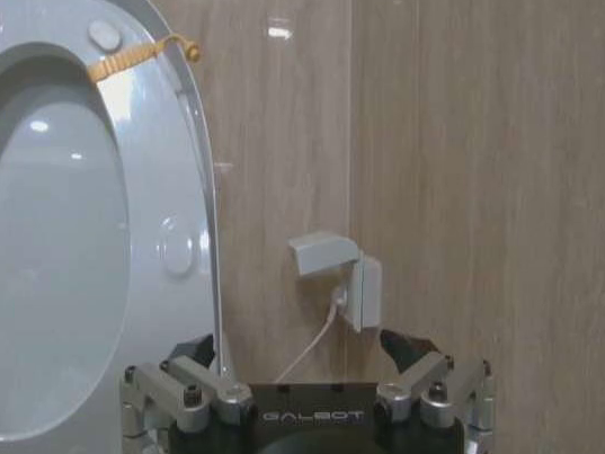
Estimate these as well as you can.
Depth of point column 490, row 130 from the viewer? Report lengths in cm. Roughly is fine. Format: JSON
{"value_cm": 47}
Order point column 8, row 45 and the socket box by distance to the camera: which is closest? Format: JSON
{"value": "point column 8, row 45"}
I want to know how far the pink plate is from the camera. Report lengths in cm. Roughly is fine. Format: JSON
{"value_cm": null}
